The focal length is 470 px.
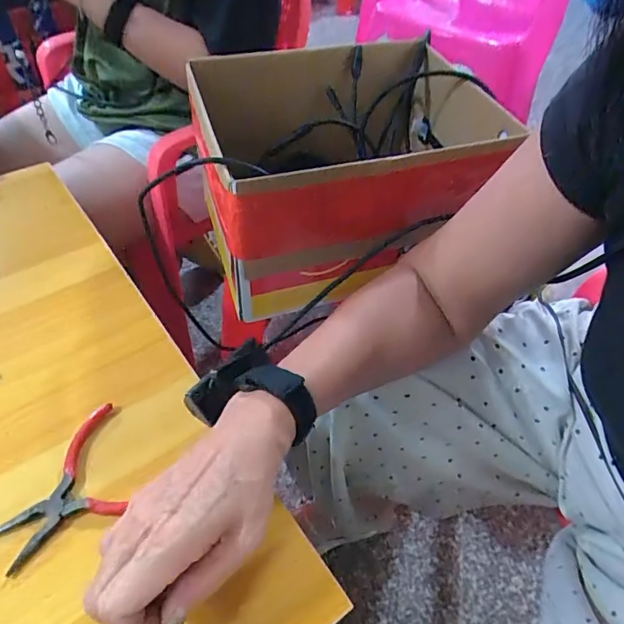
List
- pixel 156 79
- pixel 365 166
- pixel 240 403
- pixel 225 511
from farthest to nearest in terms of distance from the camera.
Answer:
1. pixel 156 79
2. pixel 365 166
3. pixel 240 403
4. pixel 225 511

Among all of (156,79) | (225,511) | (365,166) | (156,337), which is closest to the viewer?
(225,511)

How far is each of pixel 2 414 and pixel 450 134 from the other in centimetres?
54.2

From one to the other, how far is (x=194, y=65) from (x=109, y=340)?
0.302 metres

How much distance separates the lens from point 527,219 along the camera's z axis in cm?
33.0

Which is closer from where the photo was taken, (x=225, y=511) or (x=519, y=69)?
(x=225, y=511)

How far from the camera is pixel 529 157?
31.4cm

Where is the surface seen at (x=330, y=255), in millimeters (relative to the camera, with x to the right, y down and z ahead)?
(18, -55, 458)

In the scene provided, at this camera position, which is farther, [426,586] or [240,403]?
[426,586]

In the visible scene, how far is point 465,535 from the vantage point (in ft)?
2.667

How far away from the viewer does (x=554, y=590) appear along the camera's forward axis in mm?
431

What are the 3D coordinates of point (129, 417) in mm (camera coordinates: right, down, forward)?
(-146, 84, 375)

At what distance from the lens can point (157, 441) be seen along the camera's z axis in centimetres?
36.5

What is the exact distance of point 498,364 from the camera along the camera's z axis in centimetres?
45.0

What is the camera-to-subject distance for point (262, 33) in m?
0.833

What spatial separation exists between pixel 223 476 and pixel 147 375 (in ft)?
0.565

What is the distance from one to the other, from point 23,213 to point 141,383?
11.70 inches

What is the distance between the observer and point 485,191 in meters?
0.353

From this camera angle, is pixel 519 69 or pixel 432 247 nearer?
pixel 432 247

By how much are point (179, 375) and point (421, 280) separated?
22.1 cm

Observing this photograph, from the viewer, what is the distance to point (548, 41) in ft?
3.912

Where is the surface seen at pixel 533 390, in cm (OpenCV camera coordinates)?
(21.0, 7.4, 44.5)

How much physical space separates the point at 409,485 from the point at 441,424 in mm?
121
